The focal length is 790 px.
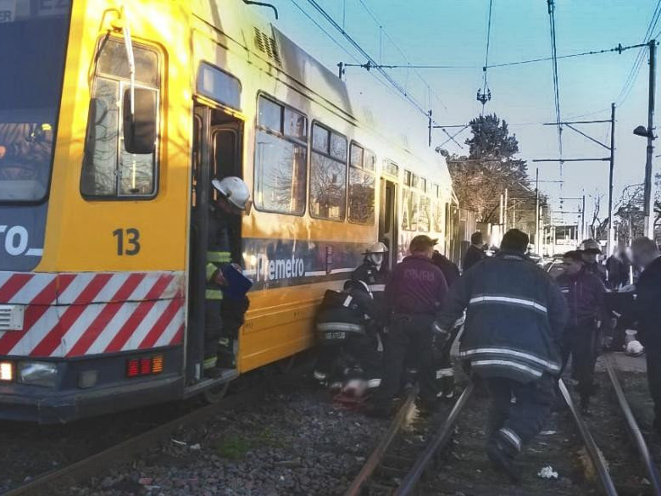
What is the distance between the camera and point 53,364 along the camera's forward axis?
484cm

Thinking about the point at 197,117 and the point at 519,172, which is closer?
the point at 197,117

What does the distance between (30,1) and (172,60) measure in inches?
39.4

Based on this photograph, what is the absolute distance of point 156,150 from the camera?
5.39 metres

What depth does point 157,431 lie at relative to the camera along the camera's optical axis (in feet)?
19.8

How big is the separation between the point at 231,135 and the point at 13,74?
205cm

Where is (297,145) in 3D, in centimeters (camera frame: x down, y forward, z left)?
(-100, 769, 32)

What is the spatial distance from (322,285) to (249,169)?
2355 millimetres

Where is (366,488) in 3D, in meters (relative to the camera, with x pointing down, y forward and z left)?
(1.59, 5.22, -0.24)

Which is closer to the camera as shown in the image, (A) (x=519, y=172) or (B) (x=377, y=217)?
(B) (x=377, y=217)

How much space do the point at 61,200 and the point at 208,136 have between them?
1379 millimetres

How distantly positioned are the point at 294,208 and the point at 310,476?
2.89m

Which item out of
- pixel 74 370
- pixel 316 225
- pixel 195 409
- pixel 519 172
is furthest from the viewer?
pixel 519 172

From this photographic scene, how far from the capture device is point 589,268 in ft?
27.6

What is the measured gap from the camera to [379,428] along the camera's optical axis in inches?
285

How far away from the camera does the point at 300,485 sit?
212 inches

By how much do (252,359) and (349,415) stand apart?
54.8 inches

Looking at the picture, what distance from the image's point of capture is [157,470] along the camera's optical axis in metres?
5.45

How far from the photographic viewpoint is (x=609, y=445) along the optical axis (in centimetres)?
698

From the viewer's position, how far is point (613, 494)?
5.11 meters

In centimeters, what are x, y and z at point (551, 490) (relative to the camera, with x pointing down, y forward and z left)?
(171, 564, -155)

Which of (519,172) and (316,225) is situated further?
(519,172)

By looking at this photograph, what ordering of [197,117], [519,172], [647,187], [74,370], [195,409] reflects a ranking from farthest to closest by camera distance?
[519,172] > [647,187] > [195,409] > [197,117] > [74,370]
